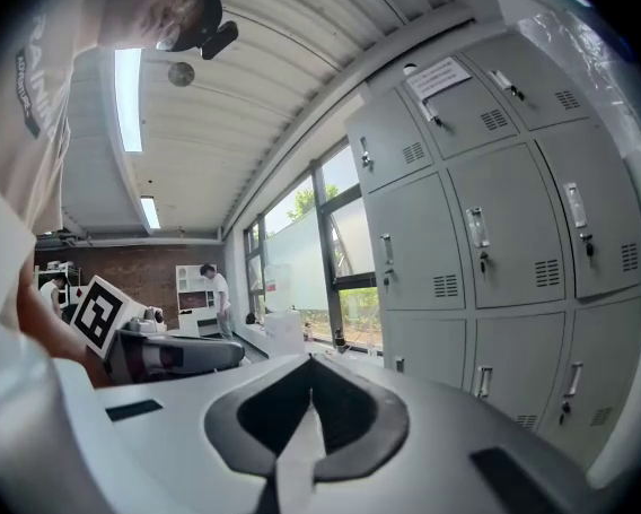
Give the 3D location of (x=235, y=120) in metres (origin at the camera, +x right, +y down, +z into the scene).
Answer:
(-0.919, -1.526, 1.489)

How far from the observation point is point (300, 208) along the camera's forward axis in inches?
91.86

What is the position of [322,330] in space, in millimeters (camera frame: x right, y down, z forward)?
(24, 886, 1938)

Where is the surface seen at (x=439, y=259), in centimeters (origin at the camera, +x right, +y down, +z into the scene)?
(35.7, 0.2, 45.3)

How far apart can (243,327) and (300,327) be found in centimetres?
226.8

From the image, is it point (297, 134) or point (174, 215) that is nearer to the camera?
point (297, 134)

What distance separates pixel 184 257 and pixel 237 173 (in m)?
2.639

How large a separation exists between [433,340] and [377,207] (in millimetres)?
500

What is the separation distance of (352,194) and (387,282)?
4.207 ft

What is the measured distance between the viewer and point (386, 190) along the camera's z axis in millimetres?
588

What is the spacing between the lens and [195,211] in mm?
3029

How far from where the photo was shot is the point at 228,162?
208.5 centimetres

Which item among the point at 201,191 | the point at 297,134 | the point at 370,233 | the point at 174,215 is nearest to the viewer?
the point at 370,233

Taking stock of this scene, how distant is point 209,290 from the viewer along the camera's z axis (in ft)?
11.711

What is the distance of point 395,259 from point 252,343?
3.190 metres

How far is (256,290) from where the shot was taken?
10.685 feet

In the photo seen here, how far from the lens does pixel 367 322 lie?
4.915ft

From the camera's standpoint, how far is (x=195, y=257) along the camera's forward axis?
3.645m

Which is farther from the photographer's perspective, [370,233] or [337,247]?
[337,247]

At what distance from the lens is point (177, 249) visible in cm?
341.4

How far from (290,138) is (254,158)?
2.441 feet

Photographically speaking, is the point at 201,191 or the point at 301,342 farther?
the point at 201,191

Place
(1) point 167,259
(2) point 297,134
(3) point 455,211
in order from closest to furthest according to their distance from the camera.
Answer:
(3) point 455,211 → (2) point 297,134 → (1) point 167,259
